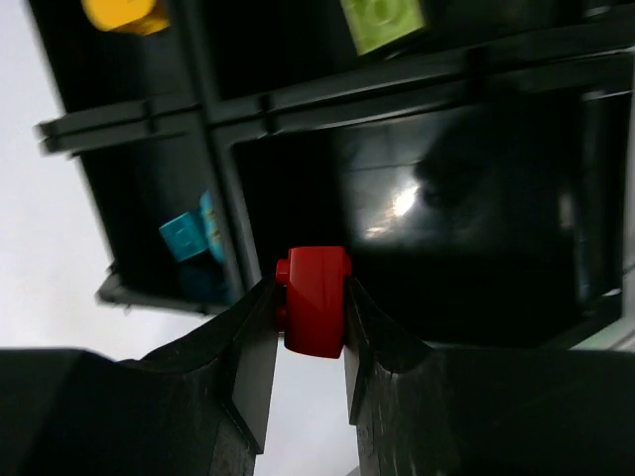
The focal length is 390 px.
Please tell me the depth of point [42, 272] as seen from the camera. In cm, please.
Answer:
45.9 cm
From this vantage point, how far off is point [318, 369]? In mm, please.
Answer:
321 mm
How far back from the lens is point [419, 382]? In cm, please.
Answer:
3.9 cm
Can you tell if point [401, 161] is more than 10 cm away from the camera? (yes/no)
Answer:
Yes
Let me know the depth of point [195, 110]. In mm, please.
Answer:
191 mm
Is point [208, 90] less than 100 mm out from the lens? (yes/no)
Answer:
No
